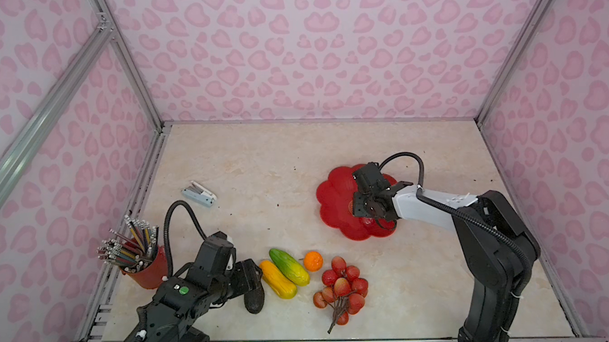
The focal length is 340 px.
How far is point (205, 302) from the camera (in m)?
0.60
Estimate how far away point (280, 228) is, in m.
0.96
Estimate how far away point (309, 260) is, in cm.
86.4
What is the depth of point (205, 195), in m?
1.01
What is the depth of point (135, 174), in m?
1.14
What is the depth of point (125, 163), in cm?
106.9
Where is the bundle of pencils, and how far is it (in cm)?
(132, 250), 80.8 cm
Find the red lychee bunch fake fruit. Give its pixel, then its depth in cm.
(343, 290), 76.6 cm
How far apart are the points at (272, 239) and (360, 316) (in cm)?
30.1
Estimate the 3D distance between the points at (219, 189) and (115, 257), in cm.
36.6
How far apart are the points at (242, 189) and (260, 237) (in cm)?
17.4
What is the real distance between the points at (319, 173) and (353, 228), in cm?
21.2
